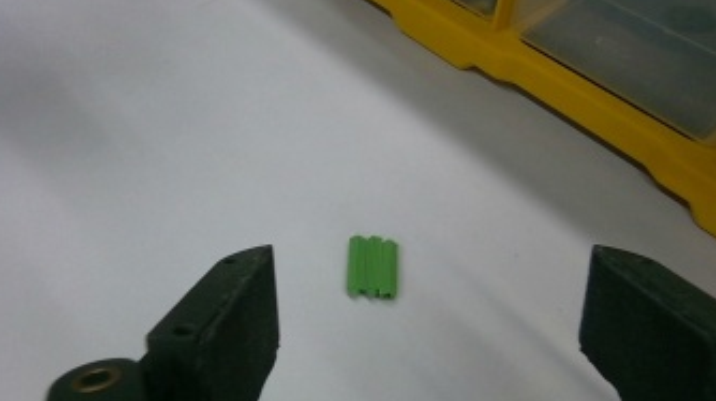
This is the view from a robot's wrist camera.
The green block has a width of 2 cm.
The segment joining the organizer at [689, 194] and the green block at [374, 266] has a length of 14 cm.
